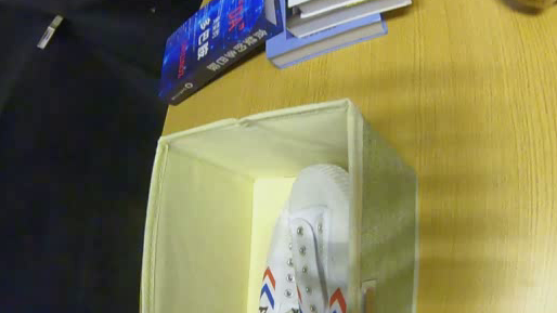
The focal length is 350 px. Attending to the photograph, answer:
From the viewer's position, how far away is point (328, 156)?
0.330 meters

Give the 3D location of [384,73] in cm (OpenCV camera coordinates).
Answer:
(12.5, -11.9, 40.8)

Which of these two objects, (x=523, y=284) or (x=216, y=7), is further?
(x=216, y=7)

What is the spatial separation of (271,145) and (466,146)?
0.644 ft

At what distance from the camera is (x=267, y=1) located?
476 mm

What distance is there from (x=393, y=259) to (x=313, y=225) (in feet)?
0.244

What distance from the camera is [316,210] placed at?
29.2cm

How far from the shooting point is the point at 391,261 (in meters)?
0.248

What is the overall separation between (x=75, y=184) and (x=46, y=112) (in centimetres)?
23.8

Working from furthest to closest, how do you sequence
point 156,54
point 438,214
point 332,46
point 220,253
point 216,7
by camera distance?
point 156,54, point 216,7, point 332,46, point 220,253, point 438,214

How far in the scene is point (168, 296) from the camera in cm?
30.6

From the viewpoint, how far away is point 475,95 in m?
0.336

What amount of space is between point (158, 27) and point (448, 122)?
0.919m

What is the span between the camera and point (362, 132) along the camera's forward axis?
217 millimetres

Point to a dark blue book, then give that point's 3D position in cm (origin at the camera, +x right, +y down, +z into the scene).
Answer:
[218, 39], at (-9.6, -20.8, 52.0)

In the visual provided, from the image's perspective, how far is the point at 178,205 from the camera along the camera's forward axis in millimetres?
336

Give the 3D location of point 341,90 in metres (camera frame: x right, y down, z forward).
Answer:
(0.077, -0.096, 0.434)

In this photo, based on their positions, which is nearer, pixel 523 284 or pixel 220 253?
pixel 523 284
